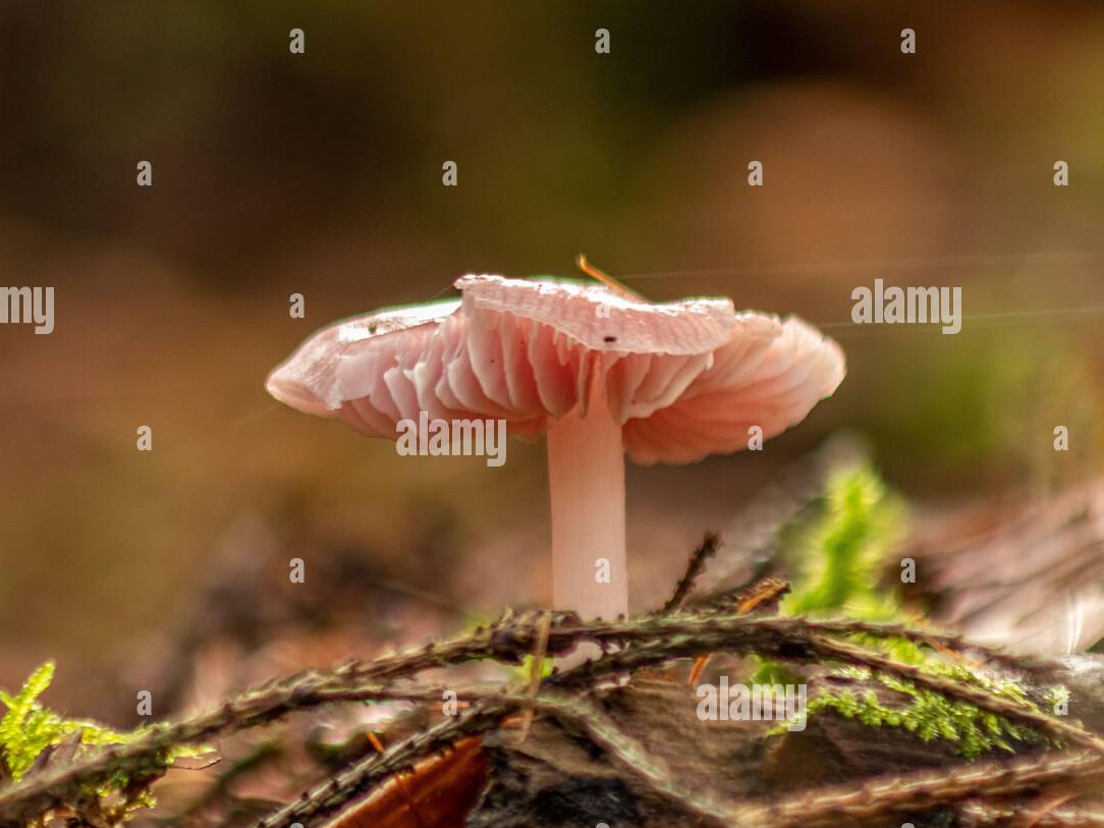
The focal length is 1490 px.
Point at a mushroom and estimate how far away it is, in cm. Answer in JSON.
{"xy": [573, 392], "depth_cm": 11.1}
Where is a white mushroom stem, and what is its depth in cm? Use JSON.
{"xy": [588, 513], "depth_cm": 11.3}
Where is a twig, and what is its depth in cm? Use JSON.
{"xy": [456, 651], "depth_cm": 8.7}
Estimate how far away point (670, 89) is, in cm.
16.3
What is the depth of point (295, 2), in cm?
16.8
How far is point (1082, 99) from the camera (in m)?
0.160
